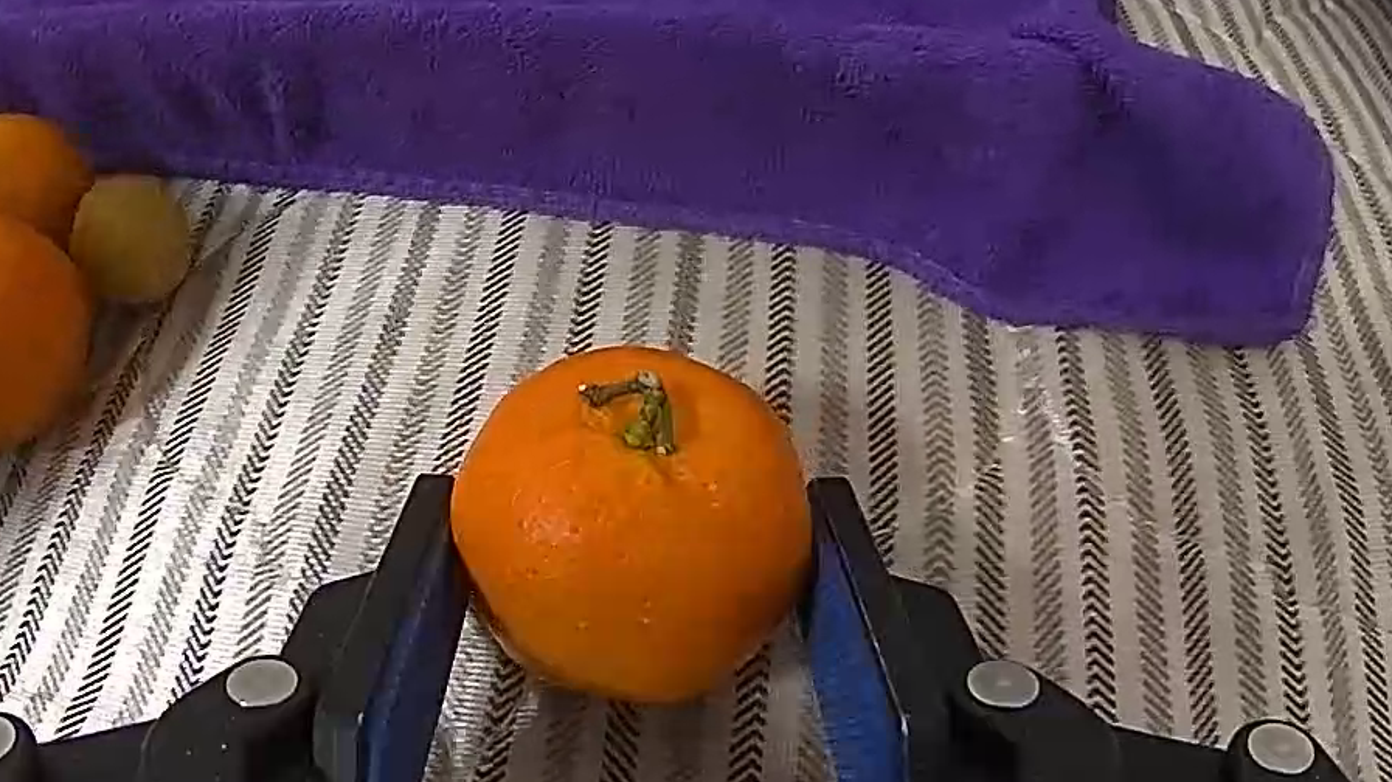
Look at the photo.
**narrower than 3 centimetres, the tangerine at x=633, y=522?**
nope

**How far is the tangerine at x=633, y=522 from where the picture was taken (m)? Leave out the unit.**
0.095

